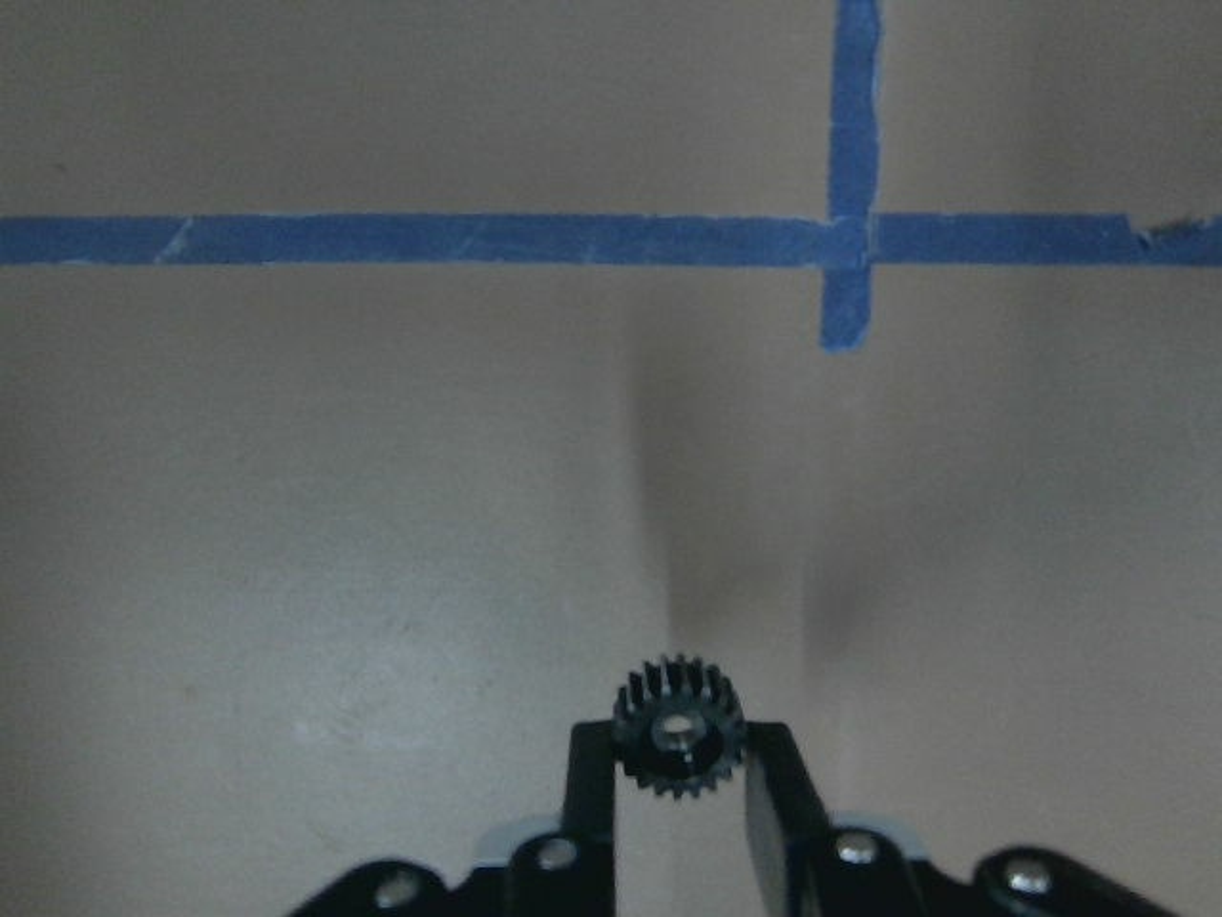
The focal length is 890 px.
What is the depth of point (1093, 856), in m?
0.195
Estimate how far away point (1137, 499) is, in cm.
18.3
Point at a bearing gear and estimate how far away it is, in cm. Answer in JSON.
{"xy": [680, 726], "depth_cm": 16.5}
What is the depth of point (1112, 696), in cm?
18.9
